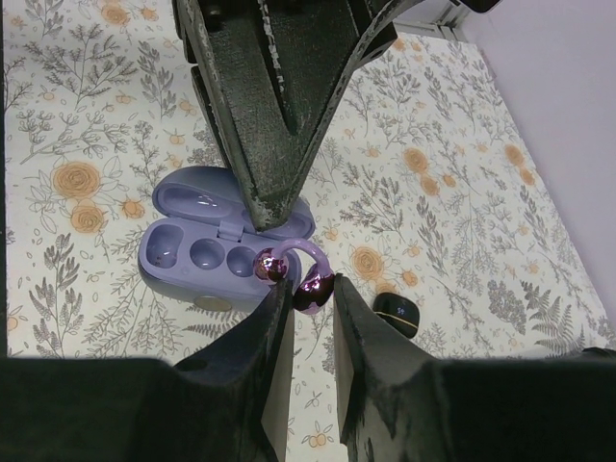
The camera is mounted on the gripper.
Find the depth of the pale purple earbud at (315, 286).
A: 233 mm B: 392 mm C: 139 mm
C: 139 mm
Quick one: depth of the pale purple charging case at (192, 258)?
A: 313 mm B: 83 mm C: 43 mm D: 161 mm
D: 161 mm
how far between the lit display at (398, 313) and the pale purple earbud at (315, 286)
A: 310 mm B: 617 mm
A: 310 mm
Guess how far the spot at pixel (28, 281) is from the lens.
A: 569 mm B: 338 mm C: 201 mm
B: 338 mm
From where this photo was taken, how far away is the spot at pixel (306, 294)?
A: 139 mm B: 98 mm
A: 139 mm
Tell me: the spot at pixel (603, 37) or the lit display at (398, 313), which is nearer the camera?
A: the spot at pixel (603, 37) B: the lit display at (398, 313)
B: the lit display at (398, 313)
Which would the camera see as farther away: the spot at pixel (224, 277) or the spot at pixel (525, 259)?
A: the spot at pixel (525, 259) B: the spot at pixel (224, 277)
A: the spot at pixel (525, 259)
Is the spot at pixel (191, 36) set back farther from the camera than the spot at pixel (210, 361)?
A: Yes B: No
A: Yes
